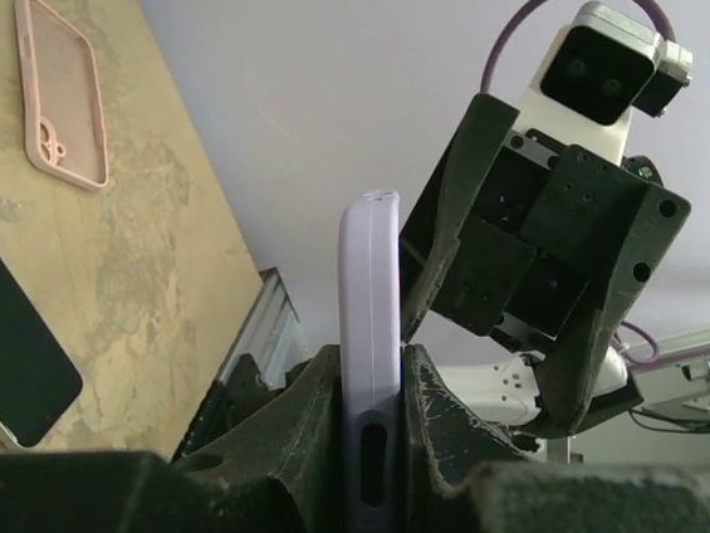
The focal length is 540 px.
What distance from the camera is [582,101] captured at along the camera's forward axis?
0.247 meters

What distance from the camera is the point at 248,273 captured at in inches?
29.36

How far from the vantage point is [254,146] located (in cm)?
74.5

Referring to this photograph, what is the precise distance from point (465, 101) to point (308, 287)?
35.6cm

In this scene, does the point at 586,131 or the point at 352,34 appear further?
the point at 352,34

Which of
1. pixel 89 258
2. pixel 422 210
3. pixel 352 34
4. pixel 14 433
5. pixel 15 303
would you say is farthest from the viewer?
pixel 352 34

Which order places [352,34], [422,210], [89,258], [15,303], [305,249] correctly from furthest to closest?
1. [305,249]
2. [352,34]
3. [89,258]
4. [15,303]
5. [422,210]

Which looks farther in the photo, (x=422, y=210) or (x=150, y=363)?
(x=150, y=363)

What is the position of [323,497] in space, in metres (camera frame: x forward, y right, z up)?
(0.085, -0.005, -0.036)

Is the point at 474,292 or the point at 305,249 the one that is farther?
the point at 305,249

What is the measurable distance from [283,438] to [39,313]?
355 millimetres

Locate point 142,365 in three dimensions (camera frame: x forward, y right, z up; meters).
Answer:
(0.482, -0.181, -0.085)

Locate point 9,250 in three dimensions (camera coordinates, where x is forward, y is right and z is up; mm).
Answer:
(381, -229, 11)

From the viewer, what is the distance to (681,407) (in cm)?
75.0

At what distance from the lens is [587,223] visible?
24.1 centimetres

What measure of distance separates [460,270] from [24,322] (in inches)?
11.26

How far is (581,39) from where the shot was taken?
227 mm

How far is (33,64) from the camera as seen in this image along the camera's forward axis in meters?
0.429

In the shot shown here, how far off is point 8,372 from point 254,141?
0.466 meters

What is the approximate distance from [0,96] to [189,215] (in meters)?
0.242

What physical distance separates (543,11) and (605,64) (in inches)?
18.62

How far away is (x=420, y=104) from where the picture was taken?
27.45 inches

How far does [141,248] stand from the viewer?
0.526 m
